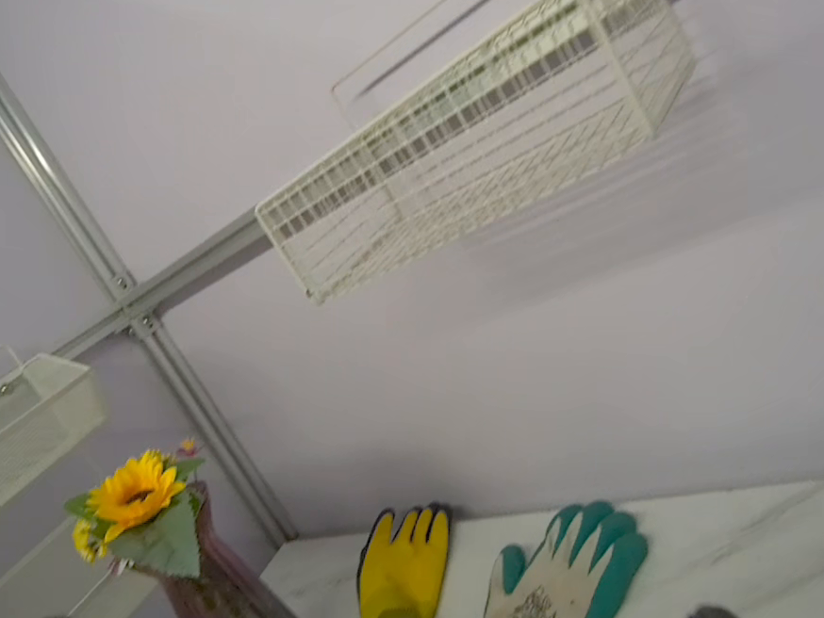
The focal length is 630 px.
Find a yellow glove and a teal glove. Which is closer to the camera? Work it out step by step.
Yellow glove: pixel (396, 593), depth ≈ 62.2 cm
Teal glove: pixel (544, 615), depth ≈ 51.0 cm
Comparison: 51.0 < 62.2
Closer: teal glove
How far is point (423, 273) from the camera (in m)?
0.630
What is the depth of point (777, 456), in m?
0.520
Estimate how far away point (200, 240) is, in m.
0.769
